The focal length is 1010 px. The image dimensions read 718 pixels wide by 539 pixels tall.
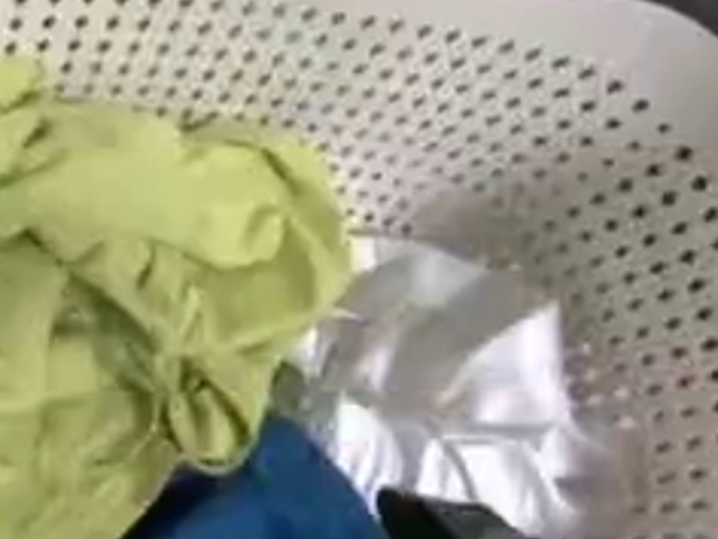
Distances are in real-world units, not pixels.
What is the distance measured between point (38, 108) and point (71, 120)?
0.051 feet

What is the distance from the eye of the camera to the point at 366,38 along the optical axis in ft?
1.416

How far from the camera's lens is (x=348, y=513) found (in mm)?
417

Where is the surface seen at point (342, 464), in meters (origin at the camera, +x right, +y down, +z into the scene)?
(-0.009, 0.085, 0.450)

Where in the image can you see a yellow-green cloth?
[65, 309]

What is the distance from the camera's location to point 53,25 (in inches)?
15.16

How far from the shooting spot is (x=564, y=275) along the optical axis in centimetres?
50.5

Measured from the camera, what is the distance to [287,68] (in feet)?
1.439

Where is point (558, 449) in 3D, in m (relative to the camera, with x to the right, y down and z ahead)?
(0.086, 0.082, 0.490)

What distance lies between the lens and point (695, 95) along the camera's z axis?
1.502ft

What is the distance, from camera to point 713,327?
0.467m

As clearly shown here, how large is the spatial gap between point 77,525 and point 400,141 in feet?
0.744

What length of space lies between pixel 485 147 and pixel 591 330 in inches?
3.86

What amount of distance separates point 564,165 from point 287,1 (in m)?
0.153

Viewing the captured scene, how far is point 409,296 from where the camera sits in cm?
50.4
